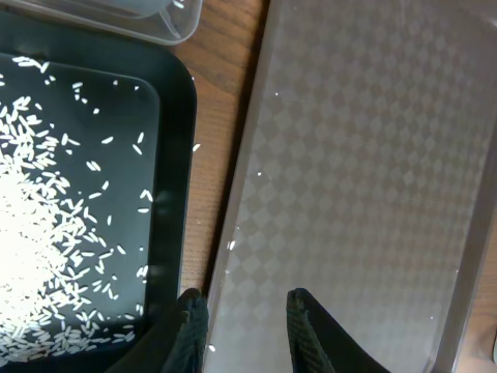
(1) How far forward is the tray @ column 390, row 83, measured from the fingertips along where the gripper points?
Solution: 0.218 meters
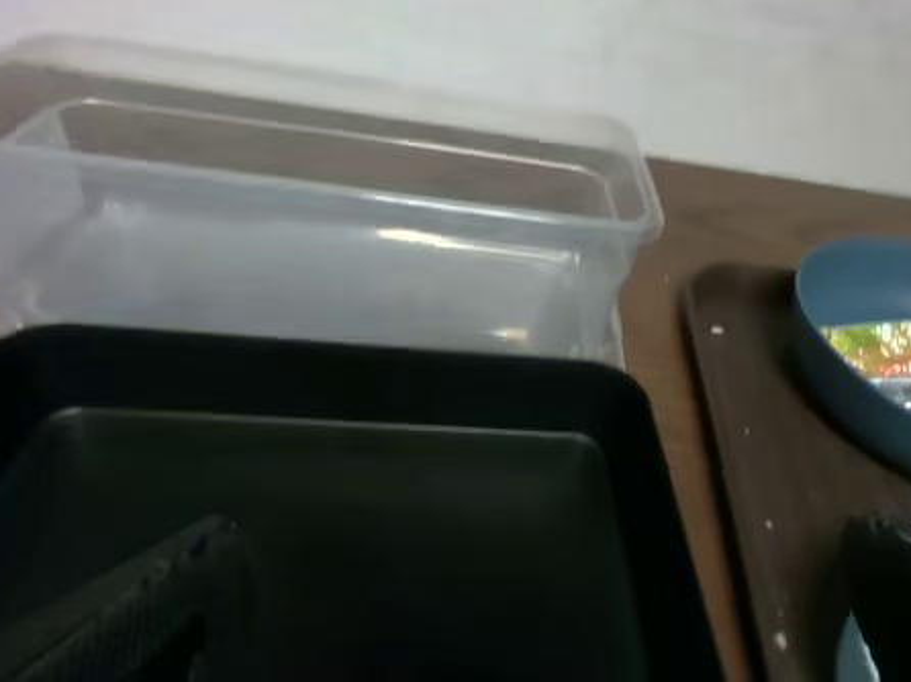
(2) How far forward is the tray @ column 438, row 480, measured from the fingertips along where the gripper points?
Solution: 0.158 meters
